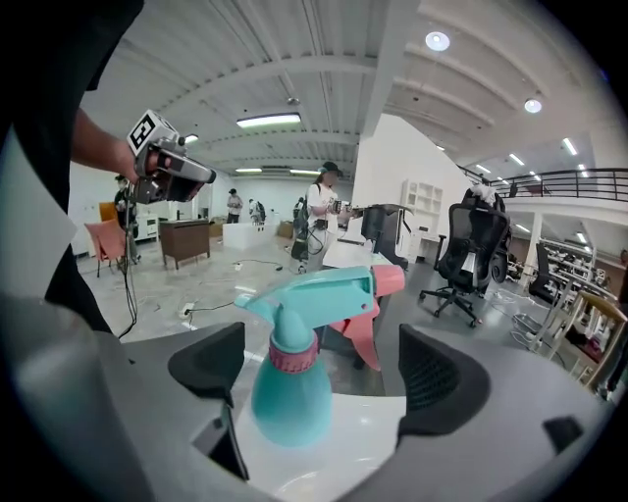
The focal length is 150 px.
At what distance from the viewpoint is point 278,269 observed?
2.755 metres

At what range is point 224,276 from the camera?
211.4 cm

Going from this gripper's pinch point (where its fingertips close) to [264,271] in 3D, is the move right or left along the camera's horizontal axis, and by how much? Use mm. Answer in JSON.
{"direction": "left", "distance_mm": 909}

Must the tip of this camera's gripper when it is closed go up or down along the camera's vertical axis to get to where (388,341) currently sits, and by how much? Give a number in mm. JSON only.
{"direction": "down", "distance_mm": 536}

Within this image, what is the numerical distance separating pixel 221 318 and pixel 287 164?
5.459 m

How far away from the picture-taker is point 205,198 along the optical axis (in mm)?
5026

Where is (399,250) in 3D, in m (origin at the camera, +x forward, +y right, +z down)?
(2.330, 1.419, -0.077)

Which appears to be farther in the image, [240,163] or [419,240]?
[240,163]

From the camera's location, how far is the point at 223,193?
18.858 feet

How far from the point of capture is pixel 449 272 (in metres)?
1.057

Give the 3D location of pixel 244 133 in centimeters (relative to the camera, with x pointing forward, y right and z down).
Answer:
(308.9, -186.8, -320.4)

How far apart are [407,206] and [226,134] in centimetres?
504.9

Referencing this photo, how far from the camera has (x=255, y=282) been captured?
2.132 meters

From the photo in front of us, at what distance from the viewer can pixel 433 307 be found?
4.304 feet

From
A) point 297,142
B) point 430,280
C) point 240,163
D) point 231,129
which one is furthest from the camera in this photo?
point 240,163

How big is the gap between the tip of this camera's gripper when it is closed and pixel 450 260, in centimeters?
154.7

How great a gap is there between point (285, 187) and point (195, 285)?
16.757 feet

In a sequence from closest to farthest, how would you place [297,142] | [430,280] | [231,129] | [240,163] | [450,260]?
1. [450,260]
2. [430,280]
3. [231,129]
4. [297,142]
5. [240,163]

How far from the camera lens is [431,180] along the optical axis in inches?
115.09

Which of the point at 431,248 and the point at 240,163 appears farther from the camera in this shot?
the point at 240,163

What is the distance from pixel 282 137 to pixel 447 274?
4210 mm

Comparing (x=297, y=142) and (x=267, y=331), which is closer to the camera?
(x=267, y=331)

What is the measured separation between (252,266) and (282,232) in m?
3.510

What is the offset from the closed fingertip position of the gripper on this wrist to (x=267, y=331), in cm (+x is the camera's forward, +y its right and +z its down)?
(113.2, -43.1, 64.6)

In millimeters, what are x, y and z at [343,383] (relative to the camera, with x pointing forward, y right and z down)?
(813, 190, 867)

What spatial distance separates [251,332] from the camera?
1.189m

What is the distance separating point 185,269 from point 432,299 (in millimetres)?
3669
